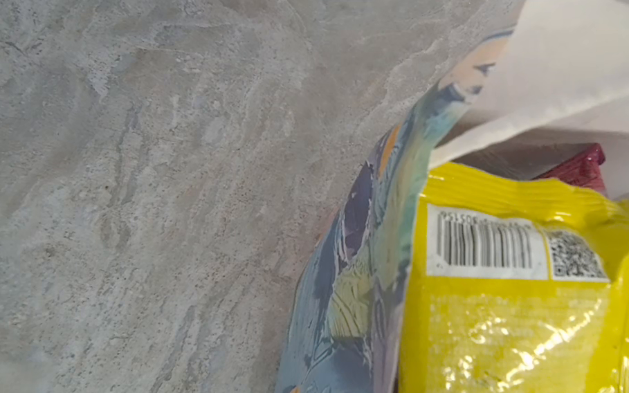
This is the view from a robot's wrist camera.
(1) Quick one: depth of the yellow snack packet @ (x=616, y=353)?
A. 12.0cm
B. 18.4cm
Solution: A
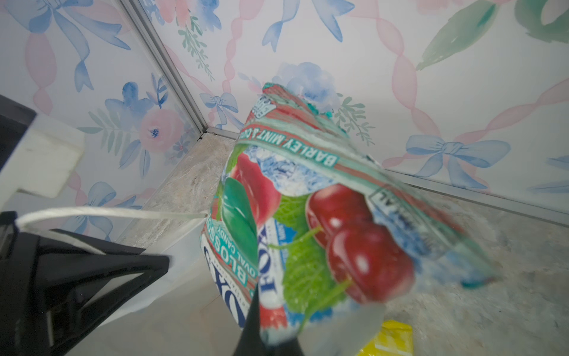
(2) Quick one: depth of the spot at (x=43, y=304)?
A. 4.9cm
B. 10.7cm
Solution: B
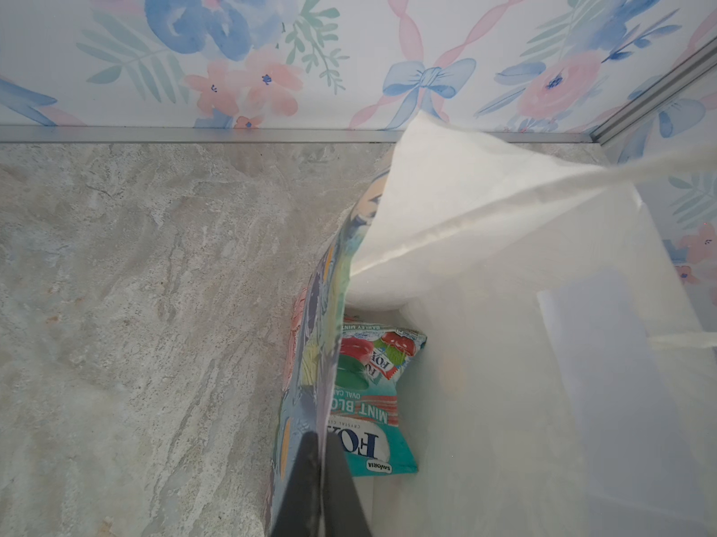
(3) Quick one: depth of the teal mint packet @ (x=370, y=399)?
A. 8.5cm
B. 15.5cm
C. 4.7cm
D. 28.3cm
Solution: D
